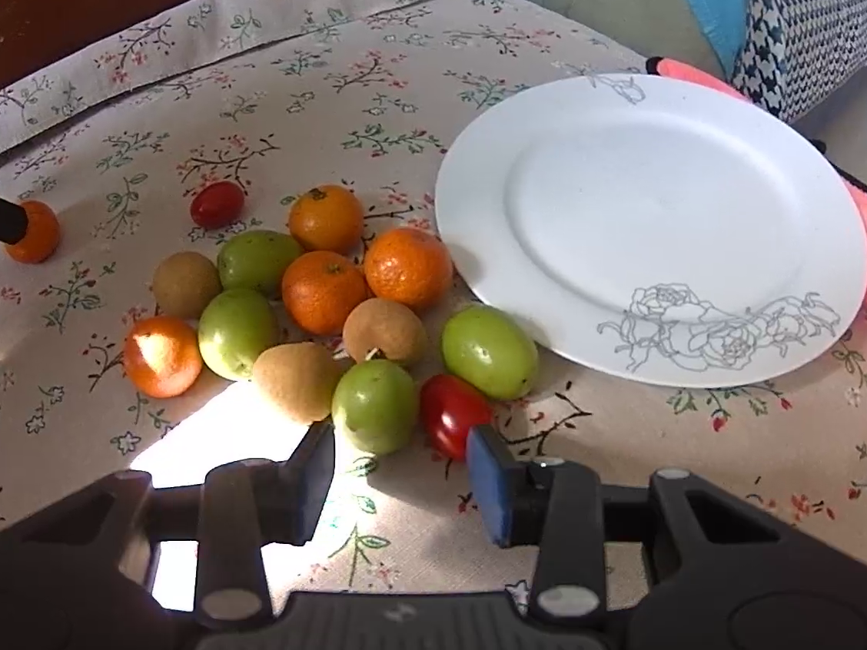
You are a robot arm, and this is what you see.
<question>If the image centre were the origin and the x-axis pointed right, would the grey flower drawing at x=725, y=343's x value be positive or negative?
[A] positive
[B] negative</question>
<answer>[A] positive</answer>
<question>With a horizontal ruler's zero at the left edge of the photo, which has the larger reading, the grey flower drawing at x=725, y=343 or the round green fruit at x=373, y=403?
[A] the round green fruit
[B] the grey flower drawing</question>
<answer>[B] the grey flower drawing</answer>
